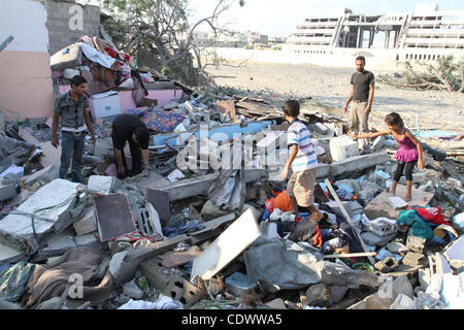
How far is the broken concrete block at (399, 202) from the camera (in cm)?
467.6
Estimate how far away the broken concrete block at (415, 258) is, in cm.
374.0
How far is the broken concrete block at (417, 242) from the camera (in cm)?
397.7
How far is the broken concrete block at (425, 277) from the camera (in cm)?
343.5
